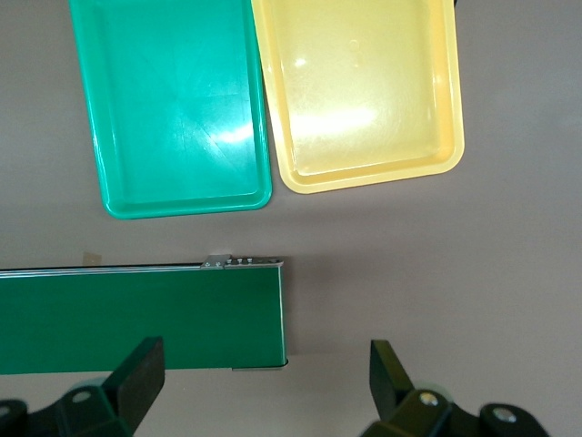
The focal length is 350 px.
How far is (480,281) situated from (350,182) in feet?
0.881

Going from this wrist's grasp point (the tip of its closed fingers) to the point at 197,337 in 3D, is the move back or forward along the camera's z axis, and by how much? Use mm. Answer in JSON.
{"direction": "forward", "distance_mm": 340}

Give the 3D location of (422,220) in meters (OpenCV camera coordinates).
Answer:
(0.199, 0.001, 0.542)

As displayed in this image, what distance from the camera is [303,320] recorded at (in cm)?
57.2

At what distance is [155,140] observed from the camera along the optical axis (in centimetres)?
52.7

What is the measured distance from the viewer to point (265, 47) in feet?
1.586

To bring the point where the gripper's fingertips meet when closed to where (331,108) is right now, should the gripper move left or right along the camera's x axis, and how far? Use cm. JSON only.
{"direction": "right", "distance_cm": 6.7}

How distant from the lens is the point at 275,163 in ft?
1.733

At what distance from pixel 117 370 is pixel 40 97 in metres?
0.561

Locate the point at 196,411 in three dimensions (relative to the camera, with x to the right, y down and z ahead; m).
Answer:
(-0.166, 0.331, 0.602)

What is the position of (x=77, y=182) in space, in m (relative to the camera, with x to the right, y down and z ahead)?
(-0.333, -0.058, 0.540)

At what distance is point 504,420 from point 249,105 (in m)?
0.493

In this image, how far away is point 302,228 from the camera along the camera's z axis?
0.546 m

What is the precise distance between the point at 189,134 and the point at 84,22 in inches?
8.04

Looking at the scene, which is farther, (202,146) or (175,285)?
(202,146)

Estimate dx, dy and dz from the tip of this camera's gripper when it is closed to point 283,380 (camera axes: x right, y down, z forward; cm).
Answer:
(-0.6, 21.0, 42.6)

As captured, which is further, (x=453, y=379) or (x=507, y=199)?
(x=453, y=379)

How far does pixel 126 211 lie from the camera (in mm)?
526

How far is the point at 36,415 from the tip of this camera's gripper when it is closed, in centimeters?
8.9

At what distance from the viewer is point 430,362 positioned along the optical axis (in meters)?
0.581

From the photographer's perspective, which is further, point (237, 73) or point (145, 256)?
point (145, 256)

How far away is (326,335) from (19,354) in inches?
18.09

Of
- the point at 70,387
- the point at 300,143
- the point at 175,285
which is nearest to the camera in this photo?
the point at 175,285

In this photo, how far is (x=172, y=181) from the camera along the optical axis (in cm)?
53.6

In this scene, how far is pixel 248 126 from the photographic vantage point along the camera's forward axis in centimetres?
52.1

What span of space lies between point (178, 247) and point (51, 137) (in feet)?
0.829

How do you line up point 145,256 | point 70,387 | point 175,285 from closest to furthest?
point 175,285 < point 145,256 < point 70,387
